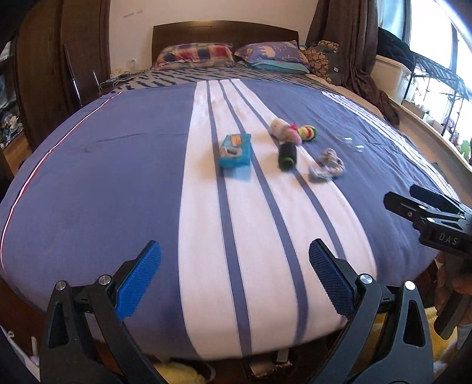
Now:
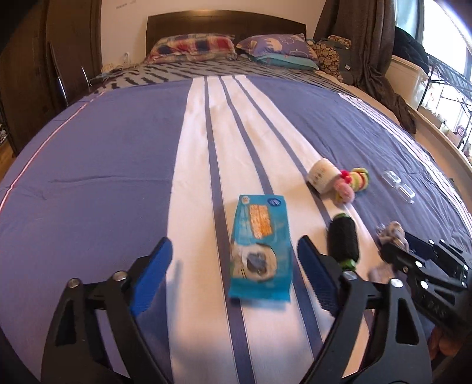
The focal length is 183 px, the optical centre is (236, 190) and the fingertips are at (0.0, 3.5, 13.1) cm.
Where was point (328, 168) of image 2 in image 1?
[280, 122]
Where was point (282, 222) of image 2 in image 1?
[247, 140]
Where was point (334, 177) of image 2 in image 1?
[284, 126]
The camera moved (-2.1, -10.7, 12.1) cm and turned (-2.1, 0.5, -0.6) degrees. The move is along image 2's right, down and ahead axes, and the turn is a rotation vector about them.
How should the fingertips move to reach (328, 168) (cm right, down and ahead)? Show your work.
Match in image 1: (280, 122)
Lens distortion: too large to triangulate
Estimated depth ≈ 17.5 cm
Right of the camera ≈ 9.7 cm
Down from the camera ≈ -2.3 cm
From the fingertips = (right, down, depth) - fingertips = (9.7, -2.3, 17.5) - (0.0, 3.5, 13.1) = (9.7, -5.8, 4.4) cm
If I closed now, would that point be between the fingertips? no
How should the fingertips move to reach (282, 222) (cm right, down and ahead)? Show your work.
Match in image 1: (247, 140)
Lens distortion: small
Without the rotation = (247, 140) rotated by (2.1, -0.5, 0.6) degrees = (246, 133)
Disparity in y = 133 - 222 = -89 px
Pixels from centre = 133 - 190 = -57 px
Depth = (focal length × move down - pixels from centre × move ahead) / disparity = (183 × (-10.7) - (-57) × 12.1) / (-89) = (-1958.1 - (-689.7)) / (-89) = -1268.4 / (-89) = 14.3 cm
Right of the camera = (x - centre x) × depth / focal length = (282 - 236) × 14.3 / 183 = 3.6 cm
Down from the camera = (y - centre y) × depth / focal length = (222 - 190) × 14.3 / 183 = 2.5 cm
From the fingertips = (right, down, depth) - fingertips = (3.6, 2.5, 14.3) - (0.0, 3.5, 13.1) = (3.6, -1.0, 1.2) cm
If I closed now, would that point be between the fingertips? maybe
